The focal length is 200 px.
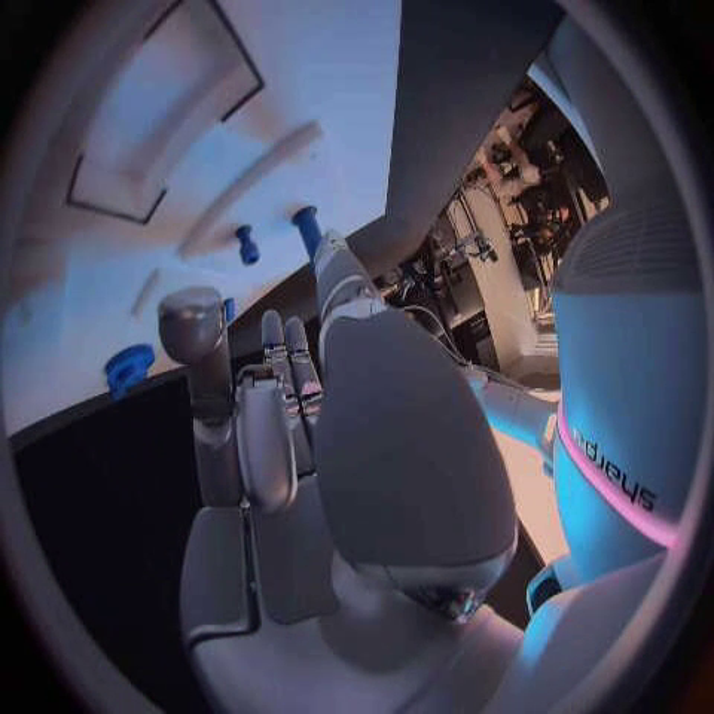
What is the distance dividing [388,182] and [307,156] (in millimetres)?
113

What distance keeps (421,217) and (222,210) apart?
0.336 metres

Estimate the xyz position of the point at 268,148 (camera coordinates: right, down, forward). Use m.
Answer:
(-0.042, -0.085, 0.076)

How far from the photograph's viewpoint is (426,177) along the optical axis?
196 mm

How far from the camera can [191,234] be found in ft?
0.299

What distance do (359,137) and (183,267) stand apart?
0.141m

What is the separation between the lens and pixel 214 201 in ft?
0.274

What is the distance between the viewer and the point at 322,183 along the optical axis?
126 millimetres

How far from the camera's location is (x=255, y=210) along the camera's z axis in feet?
0.357

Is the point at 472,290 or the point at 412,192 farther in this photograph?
the point at 472,290

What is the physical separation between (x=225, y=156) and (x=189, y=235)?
51 millimetres

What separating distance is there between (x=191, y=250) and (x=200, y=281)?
0.040 m

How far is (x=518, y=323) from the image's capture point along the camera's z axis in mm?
2351

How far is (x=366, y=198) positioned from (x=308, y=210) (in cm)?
7.7

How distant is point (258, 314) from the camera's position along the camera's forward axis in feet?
1.100

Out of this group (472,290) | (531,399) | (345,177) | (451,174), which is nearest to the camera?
(345,177)

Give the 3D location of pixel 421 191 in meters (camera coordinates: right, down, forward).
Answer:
(0.093, -0.176, 0.224)

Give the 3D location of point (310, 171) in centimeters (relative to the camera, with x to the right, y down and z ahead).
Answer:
(-2.7, -9.6, 10.8)

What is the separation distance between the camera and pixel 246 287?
20.7cm

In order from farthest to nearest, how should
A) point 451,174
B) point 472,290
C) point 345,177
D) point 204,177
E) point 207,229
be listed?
point 472,290, point 451,174, point 345,177, point 207,229, point 204,177

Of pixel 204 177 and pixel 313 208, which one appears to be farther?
pixel 313 208

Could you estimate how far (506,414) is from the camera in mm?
362

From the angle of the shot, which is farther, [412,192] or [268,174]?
[412,192]
